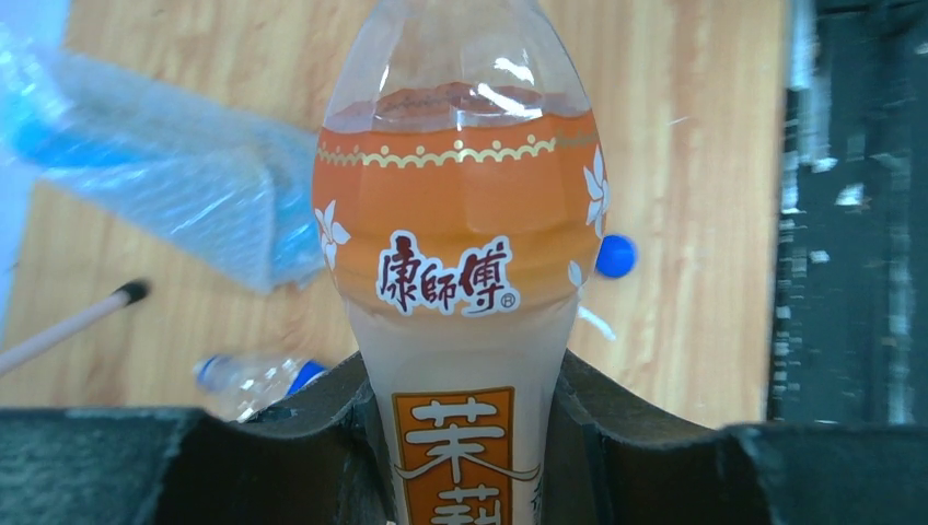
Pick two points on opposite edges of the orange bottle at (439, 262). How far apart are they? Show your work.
Actual size ≈ 4.4 cm
Endpoints: (328, 262), (593, 262)
Size in pixels = 593 - 328 = 265 px
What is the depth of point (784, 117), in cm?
32.0
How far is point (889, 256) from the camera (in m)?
0.294
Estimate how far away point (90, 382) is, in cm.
44.8
